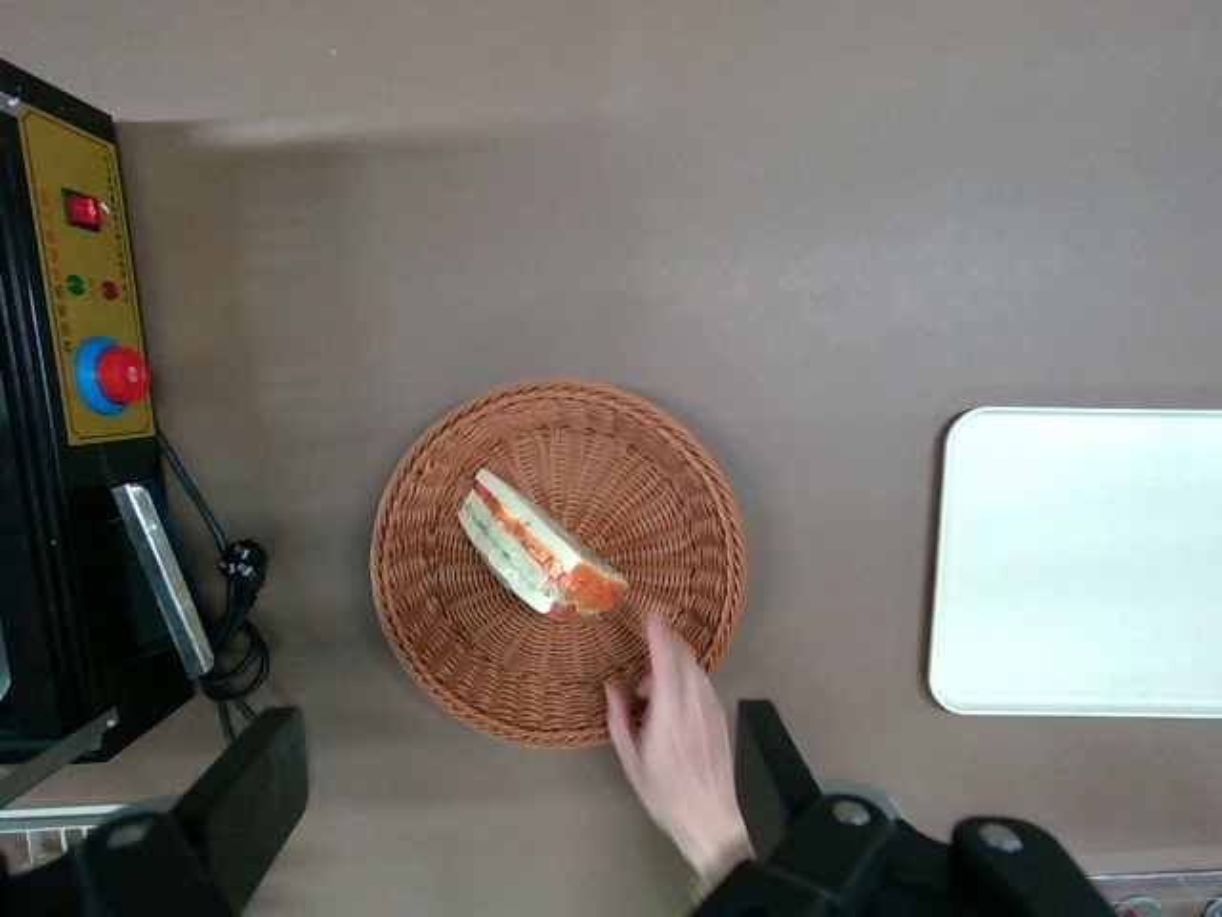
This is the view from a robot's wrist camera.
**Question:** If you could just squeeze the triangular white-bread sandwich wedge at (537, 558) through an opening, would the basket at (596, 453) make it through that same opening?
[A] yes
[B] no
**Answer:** B

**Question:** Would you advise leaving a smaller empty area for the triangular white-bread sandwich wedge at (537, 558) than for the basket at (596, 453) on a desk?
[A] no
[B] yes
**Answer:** B

